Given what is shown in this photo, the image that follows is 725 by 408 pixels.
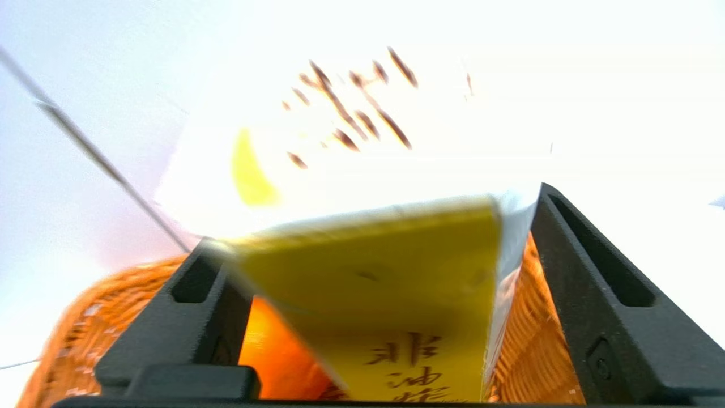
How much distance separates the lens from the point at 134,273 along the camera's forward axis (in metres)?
0.25

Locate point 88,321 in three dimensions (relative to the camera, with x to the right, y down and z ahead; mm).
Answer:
(-180, 74, 237)

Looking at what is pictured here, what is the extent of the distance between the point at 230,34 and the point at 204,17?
0.01 metres

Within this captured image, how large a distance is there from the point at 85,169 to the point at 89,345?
116mm

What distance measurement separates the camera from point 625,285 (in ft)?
0.28

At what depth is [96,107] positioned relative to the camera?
0.18 metres

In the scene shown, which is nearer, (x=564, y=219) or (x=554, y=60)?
(x=564, y=219)

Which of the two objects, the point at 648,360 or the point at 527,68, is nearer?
the point at 648,360

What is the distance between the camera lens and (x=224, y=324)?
0.272ft

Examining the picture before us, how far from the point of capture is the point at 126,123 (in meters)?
0.19

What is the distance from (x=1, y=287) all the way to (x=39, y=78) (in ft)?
0.59

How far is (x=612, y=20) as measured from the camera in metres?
0.19

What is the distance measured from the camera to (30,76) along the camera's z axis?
0.17m

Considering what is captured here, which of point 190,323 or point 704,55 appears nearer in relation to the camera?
point 190,323

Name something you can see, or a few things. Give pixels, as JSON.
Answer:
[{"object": "box", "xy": [384, 283]}]

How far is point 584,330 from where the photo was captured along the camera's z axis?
86 millimetres

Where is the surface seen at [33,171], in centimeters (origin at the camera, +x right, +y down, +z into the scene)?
(-18.1, -1.9, 19.9)

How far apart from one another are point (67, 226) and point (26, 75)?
0.10 meters
